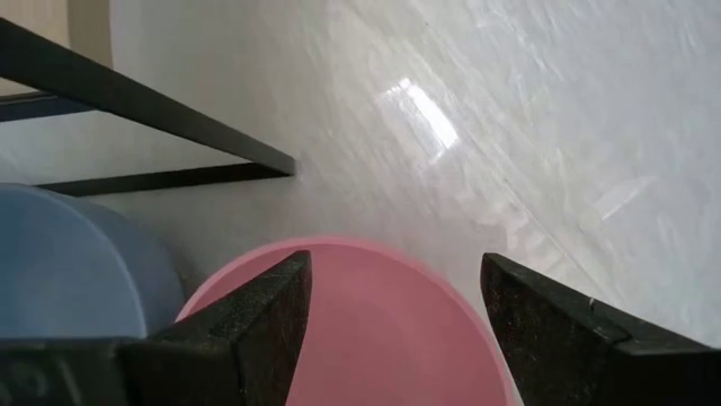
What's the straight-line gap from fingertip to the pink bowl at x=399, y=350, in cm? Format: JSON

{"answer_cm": 12.1}

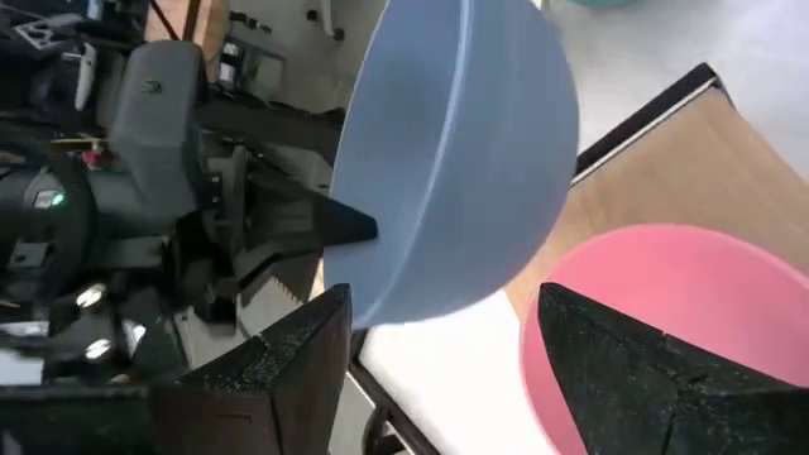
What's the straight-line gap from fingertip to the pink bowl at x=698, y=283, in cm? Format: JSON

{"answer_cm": 19.3}

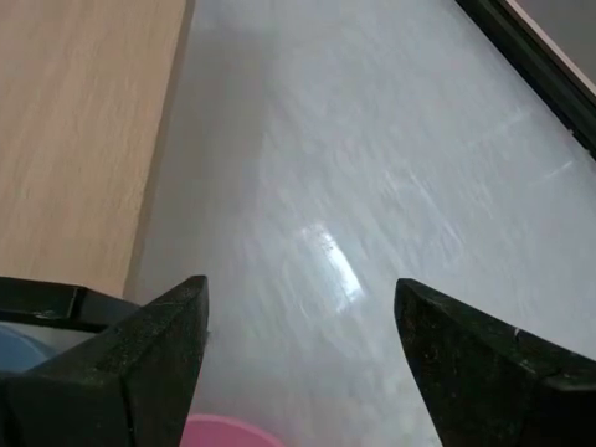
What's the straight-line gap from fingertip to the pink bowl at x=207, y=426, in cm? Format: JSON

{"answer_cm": 15.1}

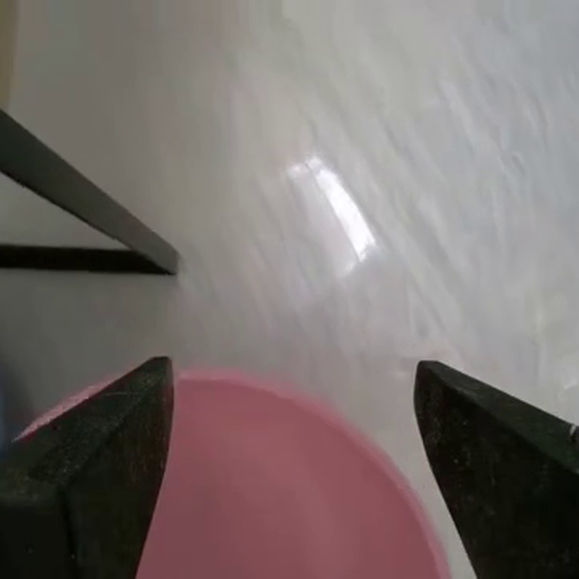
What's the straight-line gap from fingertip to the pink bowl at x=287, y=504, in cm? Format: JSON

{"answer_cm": 12.3}

